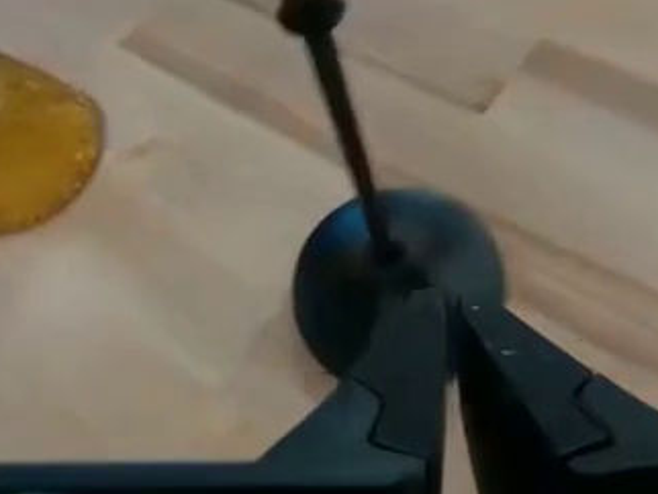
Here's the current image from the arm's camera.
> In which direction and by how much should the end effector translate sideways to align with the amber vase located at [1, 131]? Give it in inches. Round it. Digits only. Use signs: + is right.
-6
